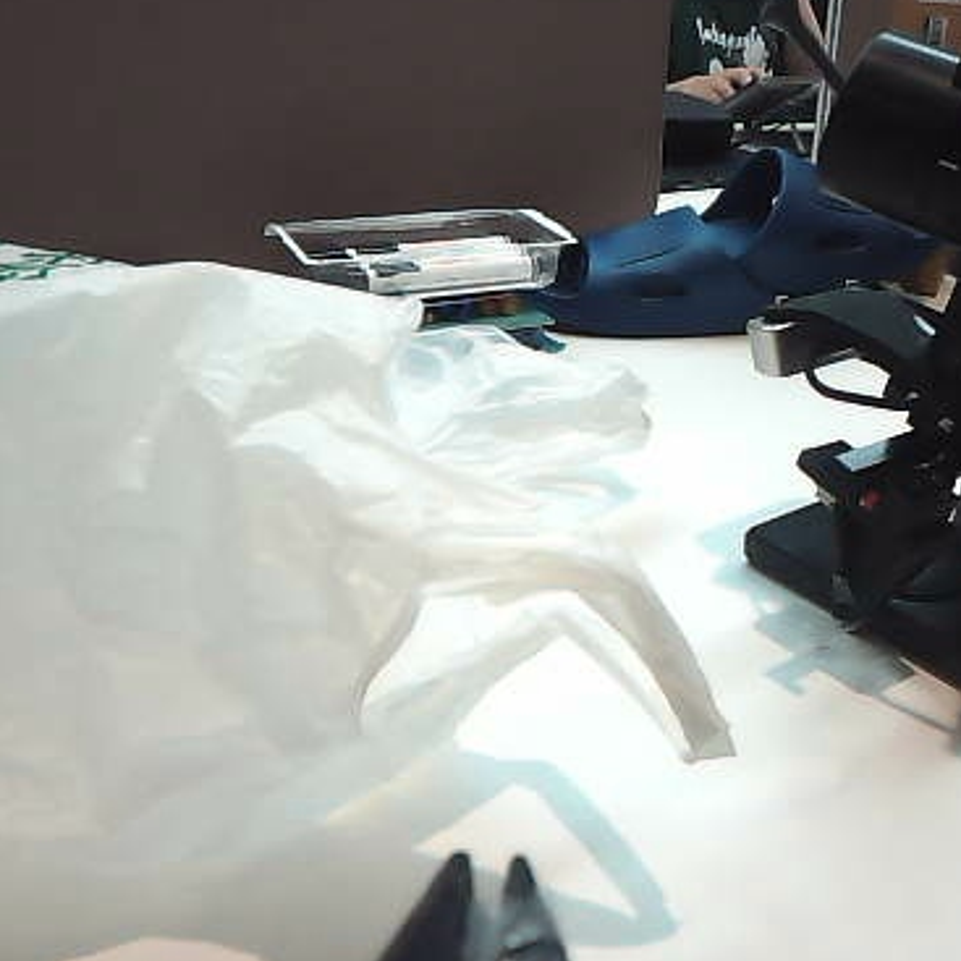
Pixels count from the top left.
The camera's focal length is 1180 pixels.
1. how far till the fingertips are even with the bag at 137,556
7 inches
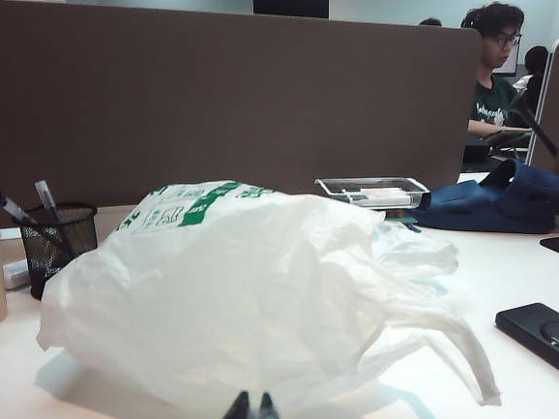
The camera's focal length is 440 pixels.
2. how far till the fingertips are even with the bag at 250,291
8 inches
